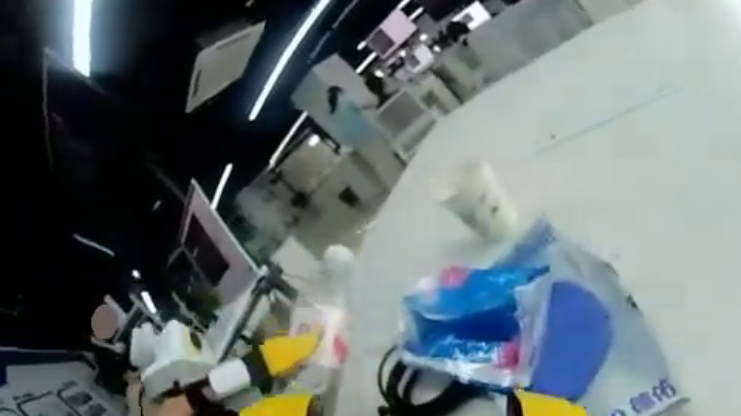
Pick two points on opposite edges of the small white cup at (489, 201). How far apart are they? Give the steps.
Actual size: about 6.0 cm
Endpoints: (468, 227), (502, 186)
Apparent size = sqrt((502 - 468)^2 + (227 - 186)^2) = 53 px
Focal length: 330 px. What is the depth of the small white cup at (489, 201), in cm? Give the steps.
Distance = focal length * actual size / apparent size = 330 * 6.0 / 53 = 37.4 cm
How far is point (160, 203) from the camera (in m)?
3.823
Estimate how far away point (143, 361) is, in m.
0.219
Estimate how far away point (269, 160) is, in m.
4.901
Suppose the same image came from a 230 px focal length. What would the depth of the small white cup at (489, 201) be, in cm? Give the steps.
Distance = focal length * actual size / apparent size = 230 * 6.0 / 53 = 26.0 cm
